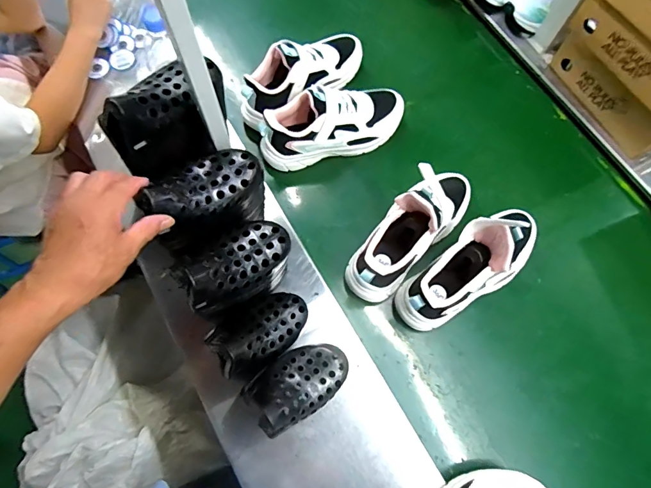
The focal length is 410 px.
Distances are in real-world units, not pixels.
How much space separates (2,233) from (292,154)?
679mm

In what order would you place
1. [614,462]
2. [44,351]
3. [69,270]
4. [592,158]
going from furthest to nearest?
1. [44,351]
2. [592,158]
3. [614,462]
4. [69,270]

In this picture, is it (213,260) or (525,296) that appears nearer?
(213,260)

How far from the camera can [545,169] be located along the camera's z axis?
76.1cm

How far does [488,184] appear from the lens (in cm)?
75.6

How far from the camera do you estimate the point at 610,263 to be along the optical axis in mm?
714

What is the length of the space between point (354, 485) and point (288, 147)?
0.507 m

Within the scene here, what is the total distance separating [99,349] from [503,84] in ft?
3.626

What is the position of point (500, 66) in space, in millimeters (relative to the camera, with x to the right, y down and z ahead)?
(365, -370, 865)

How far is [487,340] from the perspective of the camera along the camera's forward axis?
0.641 m

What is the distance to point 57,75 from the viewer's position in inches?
28.53

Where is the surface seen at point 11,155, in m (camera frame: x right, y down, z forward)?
(-0.502, -0.141, 0.663)

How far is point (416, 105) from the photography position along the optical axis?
2.613 ft

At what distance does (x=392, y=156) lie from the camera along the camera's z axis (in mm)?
752

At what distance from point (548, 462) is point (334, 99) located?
0.625 metres

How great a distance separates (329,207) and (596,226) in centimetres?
46.8

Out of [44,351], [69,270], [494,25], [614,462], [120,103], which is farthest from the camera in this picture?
[44,351]

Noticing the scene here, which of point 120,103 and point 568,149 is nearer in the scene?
point 120,103

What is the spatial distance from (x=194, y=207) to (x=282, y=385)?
0.737 feet

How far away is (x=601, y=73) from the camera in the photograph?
0.705 m

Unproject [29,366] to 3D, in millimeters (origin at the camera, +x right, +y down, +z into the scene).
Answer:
(-728, 302, 1020)

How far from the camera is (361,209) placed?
0.712 m
